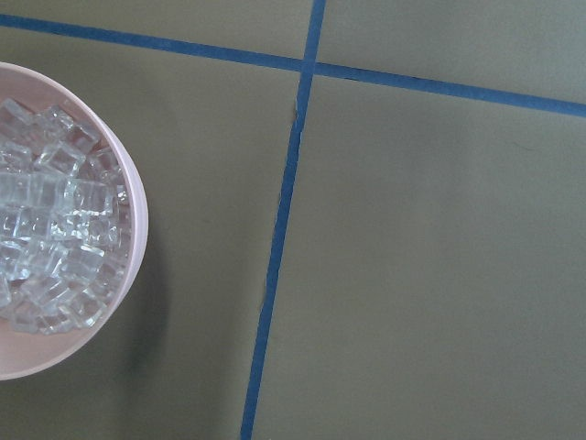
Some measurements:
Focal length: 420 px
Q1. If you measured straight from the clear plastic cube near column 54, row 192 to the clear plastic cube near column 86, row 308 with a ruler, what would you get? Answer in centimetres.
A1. About 8.6cm.

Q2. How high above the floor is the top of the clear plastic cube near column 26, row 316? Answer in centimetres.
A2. About 5.2cm.

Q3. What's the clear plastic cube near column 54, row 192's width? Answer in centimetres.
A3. About 2.9cm.

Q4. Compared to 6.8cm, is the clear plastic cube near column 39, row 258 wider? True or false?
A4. False.

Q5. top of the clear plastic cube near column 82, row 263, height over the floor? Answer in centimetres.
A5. About 5.8cm.

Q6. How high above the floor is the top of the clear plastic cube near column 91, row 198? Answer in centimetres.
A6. About 5.5cm.

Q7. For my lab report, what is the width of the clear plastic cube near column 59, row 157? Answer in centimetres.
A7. About 3.1cm.

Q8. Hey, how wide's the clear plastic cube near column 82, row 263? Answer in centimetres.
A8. About 2.3cm.

